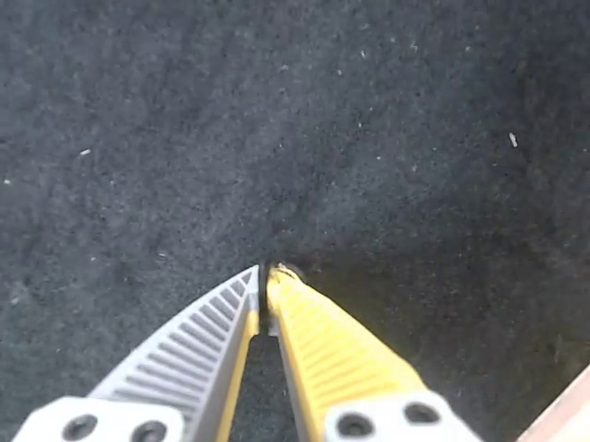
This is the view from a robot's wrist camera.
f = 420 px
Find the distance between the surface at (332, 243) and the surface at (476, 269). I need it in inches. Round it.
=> 2 inches.
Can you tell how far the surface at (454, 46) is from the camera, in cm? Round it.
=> 11 centimeters.
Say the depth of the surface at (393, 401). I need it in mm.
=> 75 millimeters.
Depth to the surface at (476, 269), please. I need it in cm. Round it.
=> 13 centimeters.
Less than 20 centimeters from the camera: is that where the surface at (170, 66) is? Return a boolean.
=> True
